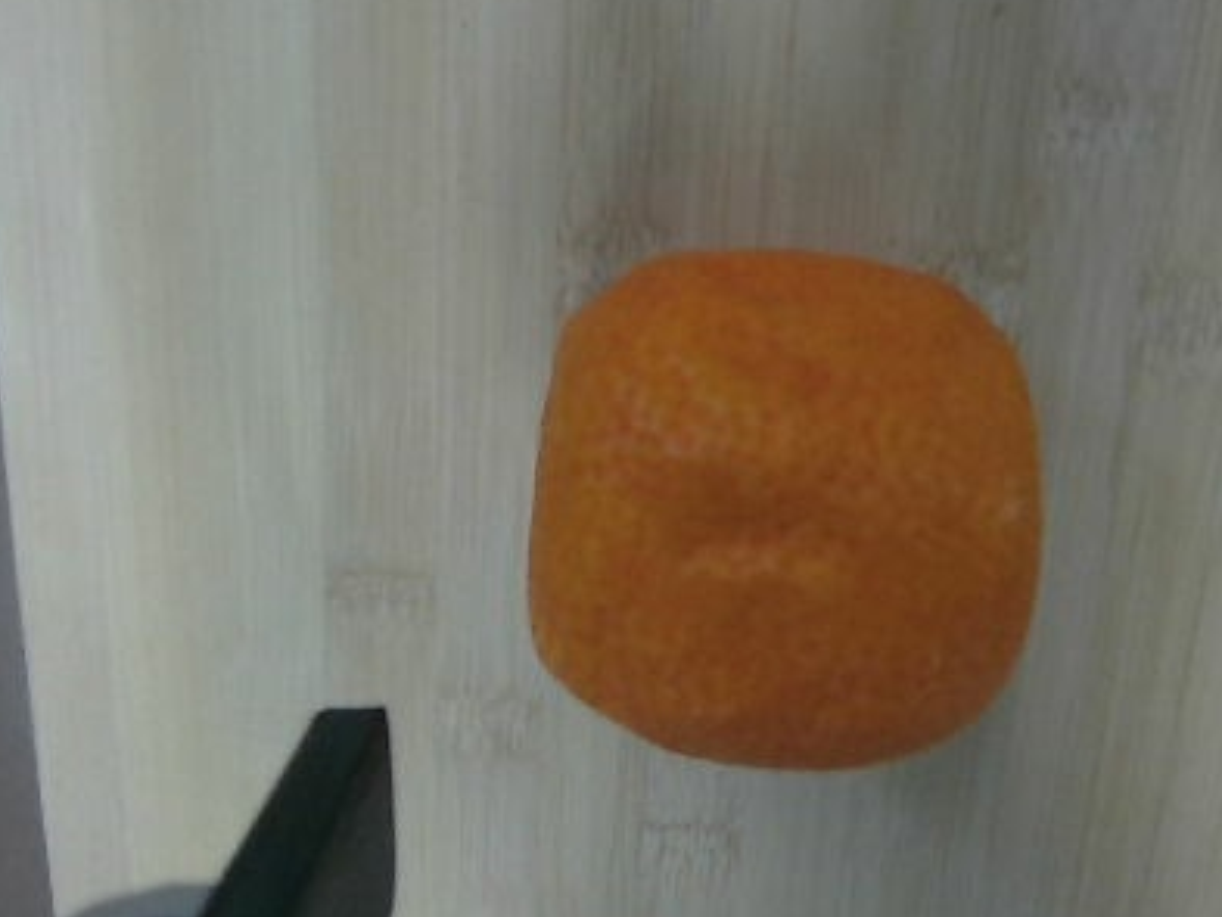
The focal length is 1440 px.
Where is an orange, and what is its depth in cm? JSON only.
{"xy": [788, 523], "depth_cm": 17.7}
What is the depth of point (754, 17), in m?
0.222
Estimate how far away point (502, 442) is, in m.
0.243
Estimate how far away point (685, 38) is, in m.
0.222
